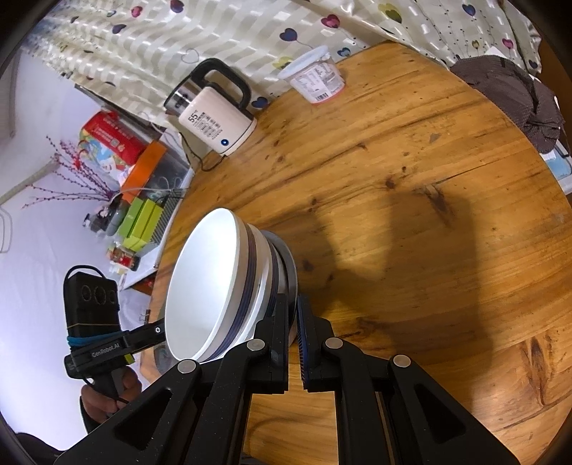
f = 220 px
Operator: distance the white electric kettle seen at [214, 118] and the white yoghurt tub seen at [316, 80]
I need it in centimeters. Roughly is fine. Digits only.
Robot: 28
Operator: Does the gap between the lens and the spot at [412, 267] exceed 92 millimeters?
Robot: Yes
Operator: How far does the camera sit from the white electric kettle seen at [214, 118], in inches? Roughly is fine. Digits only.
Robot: 18
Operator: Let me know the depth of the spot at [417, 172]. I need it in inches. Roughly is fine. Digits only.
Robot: 7
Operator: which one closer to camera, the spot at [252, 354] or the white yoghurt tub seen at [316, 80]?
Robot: spot at [252, 354]
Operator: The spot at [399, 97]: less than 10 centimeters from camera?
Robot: No
